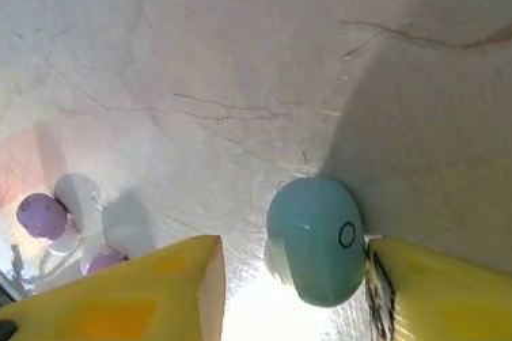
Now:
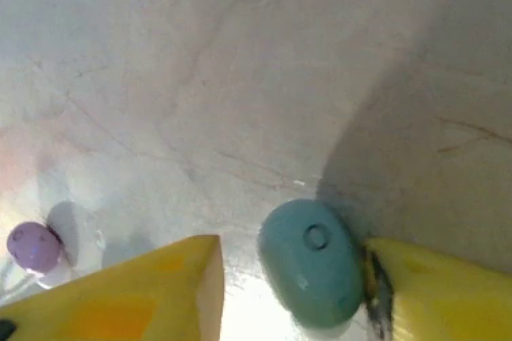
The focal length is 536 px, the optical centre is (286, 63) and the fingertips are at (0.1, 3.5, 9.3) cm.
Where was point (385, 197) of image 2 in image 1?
[310, 112]
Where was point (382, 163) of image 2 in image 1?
[302, 77]
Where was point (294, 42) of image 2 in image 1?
out of view
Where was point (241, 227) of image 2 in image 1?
[202, 166]
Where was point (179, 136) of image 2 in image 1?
[140, 84]
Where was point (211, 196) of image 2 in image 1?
[174, 139]
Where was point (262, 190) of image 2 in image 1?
[213, 125]
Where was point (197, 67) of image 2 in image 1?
[142, 11]
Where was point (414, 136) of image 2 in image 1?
[324, 44]
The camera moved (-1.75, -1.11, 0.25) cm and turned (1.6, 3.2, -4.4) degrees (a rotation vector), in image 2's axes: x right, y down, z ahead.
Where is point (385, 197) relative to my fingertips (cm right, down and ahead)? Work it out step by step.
In image 1: (310, 112)
Lens distortion: small
With the camera's turn undone = (310, 112) rotated by (-1.6, -3.2, 4.4) degrees = (276, 128)
Disparity in x = 276 - 385 = -109 px
Pixels from centre = 276 - 286 = -10 px
Depth = (focal length * move right - pixels from centre * move ahead) / disparity = (536 * (-1.75) - (-10) * 0.25) / (-109) = (-938 - (-2.5)) / (-109) = -935.5 / (-109) = 8.6 cm
Right of the camera = (x - centre x) * depth / focal length = (385 - 286) * 8.6 / 536 = 1.6 cm
Down from the camera = (y - centre y) * depth / focal length = (197 - 63) * 8.6 / 536 = 2.1 cm
From the fingertips = (right, down, depth) - fingertips = (1.6, 2.1, 8.6) - (0.1, 3.5, 9.3) = (1.5, -1.4, -0.7) cm
If I closed now, would that point be between the fingertips? maybe
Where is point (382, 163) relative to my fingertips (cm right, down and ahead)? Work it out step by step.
In image 1: (302, 77)
Lens distortion: small
With the camera's turn undone = (302, 77) rotated by (-1.6, -3.2, 4.4) degrees = (270, 92)
Disparity in x = 270 - 382 = -112 px
Pixels from centre = 270 - 286 = -16 px
Depth = (focal length * move right - pixels from centre * move ahead) / disparity = (536 * (-1.75) - (-16) * 0.25) / (-112) = (-938 - (-4)) / (-112) = -934 / (-112) = 8.3 cm
Right of the camera = (x - centre x) * depth / focal length = (382 - 286) * 8.3 / 536 = 1.5 cm
Down from the camera = (y - centre y) * depth / focal length = (163 - 63) * 8.3 / 536 = 1.5 cm
From the fingertips = (right, down, depth) - fingertips = (1.5, 1.5, 8.3) - (0.1, 3.5, 9.3) = (1.4, -2.0, -1.0) cm
If I closed now, would that point be between the fingertips? no
